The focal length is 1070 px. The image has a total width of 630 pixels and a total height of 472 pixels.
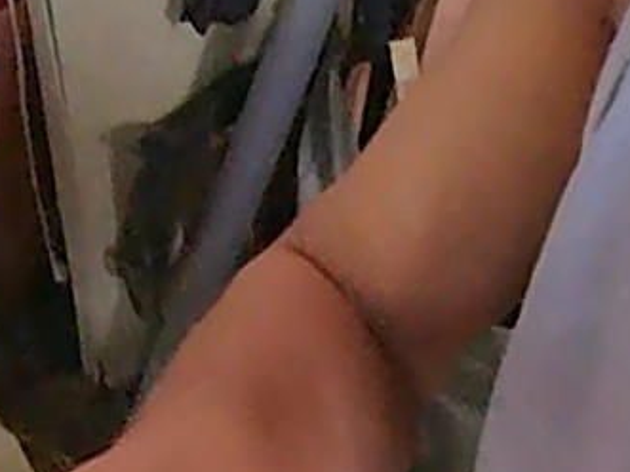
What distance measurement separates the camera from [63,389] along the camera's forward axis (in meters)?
1.890

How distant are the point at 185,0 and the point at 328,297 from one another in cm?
98.8

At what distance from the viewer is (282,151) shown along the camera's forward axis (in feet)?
4.284

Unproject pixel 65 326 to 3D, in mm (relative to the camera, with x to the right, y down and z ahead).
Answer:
(-445, 161, 1865)

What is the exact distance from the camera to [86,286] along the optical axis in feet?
4.971

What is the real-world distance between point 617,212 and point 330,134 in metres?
1.057

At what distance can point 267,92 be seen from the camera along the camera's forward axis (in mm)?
1262

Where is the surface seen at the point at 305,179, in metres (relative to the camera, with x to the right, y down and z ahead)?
(-0.014, -0.068, 1.321)

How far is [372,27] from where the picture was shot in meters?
1.223

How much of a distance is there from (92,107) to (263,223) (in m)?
0.266

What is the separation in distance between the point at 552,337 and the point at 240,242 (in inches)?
43.59

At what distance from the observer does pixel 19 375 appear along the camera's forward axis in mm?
1878

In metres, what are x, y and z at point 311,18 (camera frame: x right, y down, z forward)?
(-0.007, -0.246, 1.230)

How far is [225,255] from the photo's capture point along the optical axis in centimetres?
137.5

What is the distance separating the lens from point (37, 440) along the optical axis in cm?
184.6

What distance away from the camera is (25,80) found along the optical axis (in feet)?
4.283

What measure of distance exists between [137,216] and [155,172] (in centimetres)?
6.5
